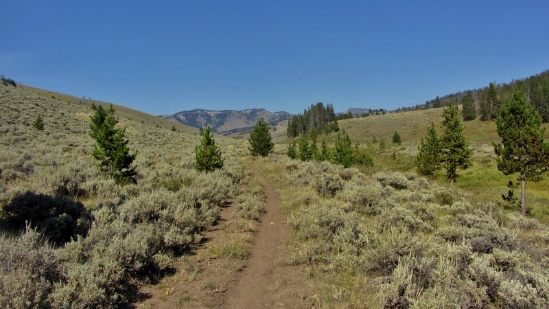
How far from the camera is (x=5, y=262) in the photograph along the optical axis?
421cm

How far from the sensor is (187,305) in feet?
17.5

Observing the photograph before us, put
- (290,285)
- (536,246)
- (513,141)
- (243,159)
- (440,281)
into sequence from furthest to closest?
(243,159) > (513,141) > (536,246) > (290,285) > (440,281)

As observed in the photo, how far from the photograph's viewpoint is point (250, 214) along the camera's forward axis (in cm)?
1139

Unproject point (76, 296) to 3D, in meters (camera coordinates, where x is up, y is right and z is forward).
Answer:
(-2.27, -3.17, 4.29)

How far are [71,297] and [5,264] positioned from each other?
1.18 m

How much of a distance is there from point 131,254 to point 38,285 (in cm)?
182

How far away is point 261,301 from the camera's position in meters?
5.60

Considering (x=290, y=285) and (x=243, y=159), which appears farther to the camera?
(x=243, y=159)

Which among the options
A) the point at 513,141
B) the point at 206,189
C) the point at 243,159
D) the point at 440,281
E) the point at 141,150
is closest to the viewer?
the point at 440,281

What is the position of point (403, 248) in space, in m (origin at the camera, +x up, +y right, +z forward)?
(-2.13, 2.92, 6.04)

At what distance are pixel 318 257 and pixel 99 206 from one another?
7310 millimetres

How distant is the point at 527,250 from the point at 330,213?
16.0ft

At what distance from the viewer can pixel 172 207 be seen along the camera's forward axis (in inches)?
365

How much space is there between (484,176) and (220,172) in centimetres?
3353

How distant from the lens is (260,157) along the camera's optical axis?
40625 millimetres

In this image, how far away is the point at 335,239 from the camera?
745 centimetres

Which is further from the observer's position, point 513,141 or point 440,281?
point 513,141

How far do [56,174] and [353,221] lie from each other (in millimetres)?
11692

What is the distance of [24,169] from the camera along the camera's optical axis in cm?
1316

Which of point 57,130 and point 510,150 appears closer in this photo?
point 510,150

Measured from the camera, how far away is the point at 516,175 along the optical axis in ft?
104

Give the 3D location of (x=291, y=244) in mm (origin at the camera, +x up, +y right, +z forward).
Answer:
(-2876, 536, 8531)
